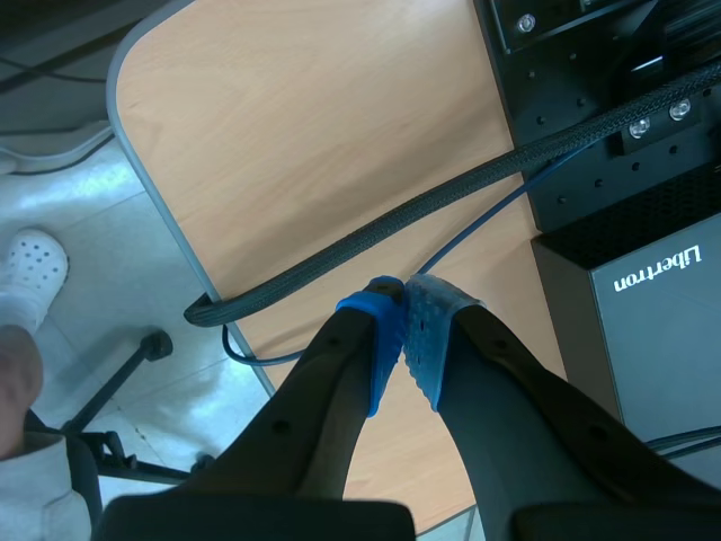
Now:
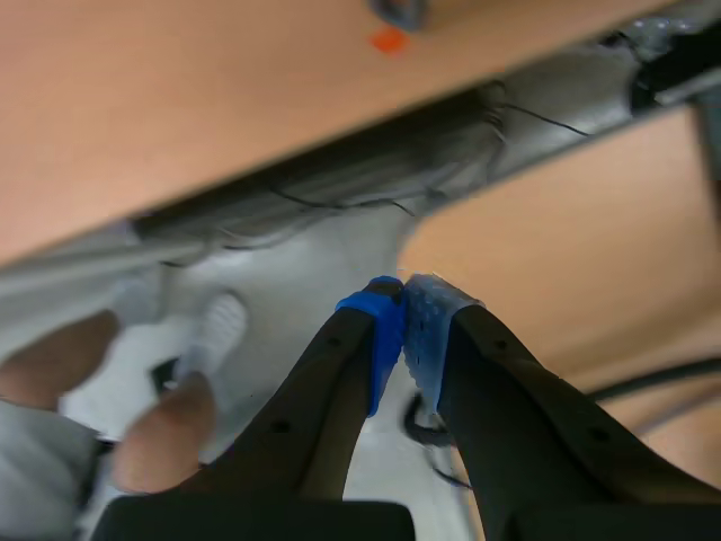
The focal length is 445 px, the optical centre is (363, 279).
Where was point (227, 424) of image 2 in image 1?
[75, 378]
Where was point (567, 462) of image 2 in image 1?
on the gripper
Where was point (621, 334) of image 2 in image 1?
[397, 162]
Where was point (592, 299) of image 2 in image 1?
[359, 124]
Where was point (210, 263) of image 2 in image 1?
[2, 193]
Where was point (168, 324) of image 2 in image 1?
out of view
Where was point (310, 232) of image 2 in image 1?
[120, 143]
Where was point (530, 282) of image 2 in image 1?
[286, 112]
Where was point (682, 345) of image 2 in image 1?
[459, 166]
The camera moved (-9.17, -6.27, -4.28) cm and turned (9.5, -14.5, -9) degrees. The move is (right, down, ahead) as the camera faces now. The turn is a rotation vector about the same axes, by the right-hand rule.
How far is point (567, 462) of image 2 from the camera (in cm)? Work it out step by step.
In image 1: it moves with the camera, so can't triangulate
Depth ≈ 6.2 cm
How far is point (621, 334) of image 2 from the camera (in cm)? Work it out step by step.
In image 1: (397, 162)
Lens distortion: small
Without the rotation = (397, 162) rotated by (-9.5, 14.5, 9) degrees = (525, 250)
Disparity in x = 525 - 621 = -96 px
Pixels from centre = 525 - 363 = 162 px
Depth = (focal length × move right - pixels from centre × move ahead) / disparity = (445 × (-9.17) - 162 × (-4.28)) / (-96) = (-4080.65 - (-693.36)) / (-96) = -3387.29 / (-96) = 35.3 cm
